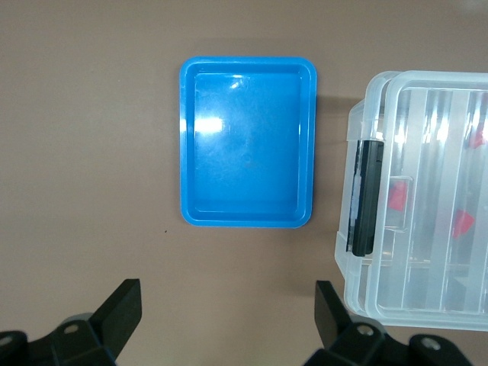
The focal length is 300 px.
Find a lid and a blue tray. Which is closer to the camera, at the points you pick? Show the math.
Lid: at (422, 274), depth ≈ 48.3 cm
Blue tray: at (248, 107), depth ≈ 60.0 cm
Depths: 48.3 < 60.0
Closer to the camera: lid
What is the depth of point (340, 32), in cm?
58.1
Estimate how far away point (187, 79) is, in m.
0.576
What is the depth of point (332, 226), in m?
0.629
